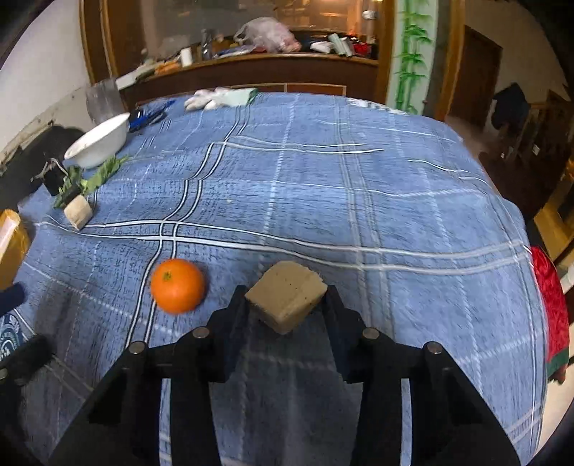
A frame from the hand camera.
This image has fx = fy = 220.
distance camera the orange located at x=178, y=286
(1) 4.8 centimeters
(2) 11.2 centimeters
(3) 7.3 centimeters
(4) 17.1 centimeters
(2)
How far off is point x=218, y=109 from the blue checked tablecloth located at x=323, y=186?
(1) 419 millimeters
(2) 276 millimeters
(2)
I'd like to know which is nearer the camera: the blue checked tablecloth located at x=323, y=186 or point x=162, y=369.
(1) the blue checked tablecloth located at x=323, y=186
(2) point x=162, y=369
(2)
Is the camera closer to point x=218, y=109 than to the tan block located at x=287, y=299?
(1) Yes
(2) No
(2)
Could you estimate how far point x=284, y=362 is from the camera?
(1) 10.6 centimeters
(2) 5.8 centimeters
(1)
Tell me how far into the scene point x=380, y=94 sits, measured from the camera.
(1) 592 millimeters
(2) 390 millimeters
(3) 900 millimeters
(1)
